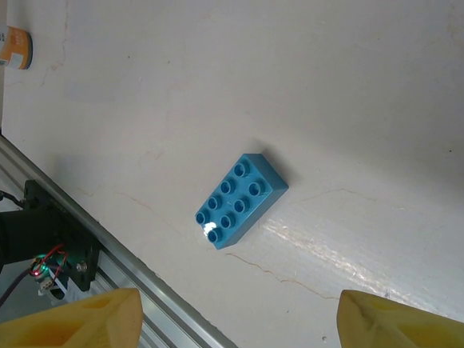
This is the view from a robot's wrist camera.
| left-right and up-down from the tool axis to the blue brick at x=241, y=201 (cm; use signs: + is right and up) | (0.1, -2.1) |
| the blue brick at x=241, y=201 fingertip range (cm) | 10.6 |
